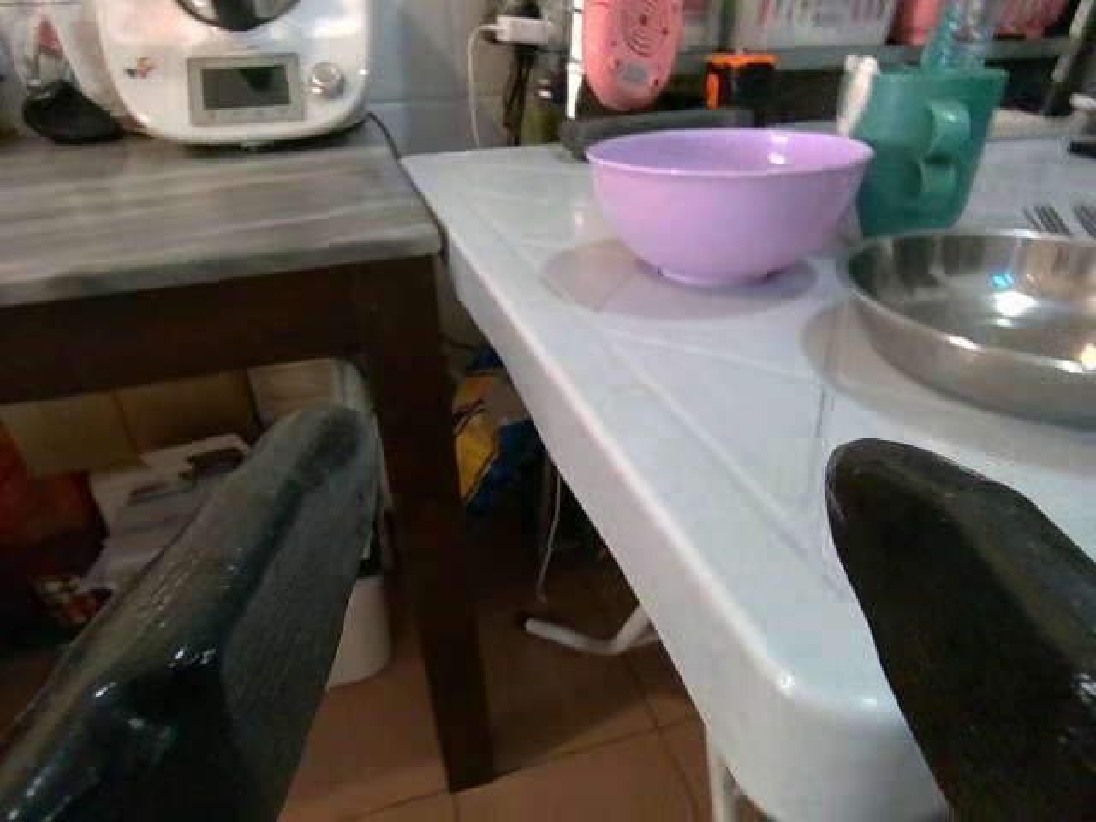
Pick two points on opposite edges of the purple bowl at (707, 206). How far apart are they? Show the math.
Actual size ≈ 11.8 cm
Endpoints: (601, 206), (848, 206)
Apparent size = 848 − 601 = 247 px
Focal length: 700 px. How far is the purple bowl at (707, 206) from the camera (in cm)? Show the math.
Distance = focal length × actual size ÷ apparent size = 700 × 11.8 ÷ 247 = 33.4 cm
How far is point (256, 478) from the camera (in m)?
0.07
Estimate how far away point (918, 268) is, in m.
0.32
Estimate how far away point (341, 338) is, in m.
0.52
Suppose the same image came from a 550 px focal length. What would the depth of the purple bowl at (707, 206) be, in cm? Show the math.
Distance = focal length × actual size ÷ apparent size = 550 × 11.8 ÷ 247 = 26.3 cm
